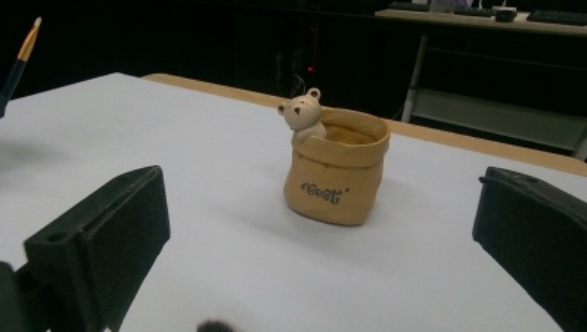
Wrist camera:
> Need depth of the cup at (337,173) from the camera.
239 millimeters
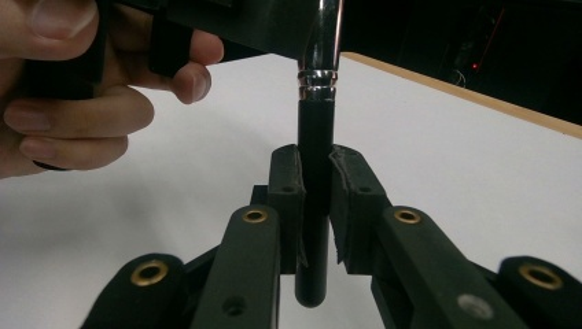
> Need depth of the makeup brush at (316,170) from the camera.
85 millimeters
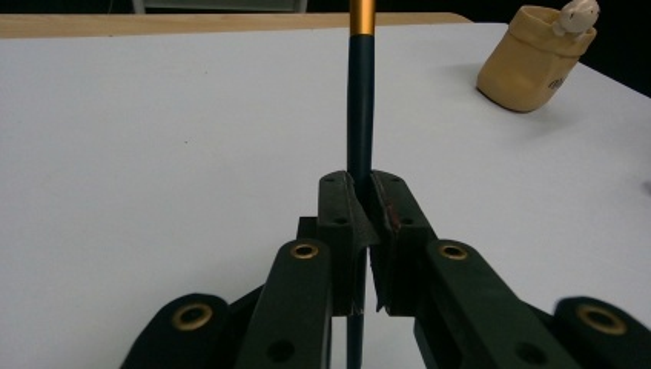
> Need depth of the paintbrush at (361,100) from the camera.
87 millimeters
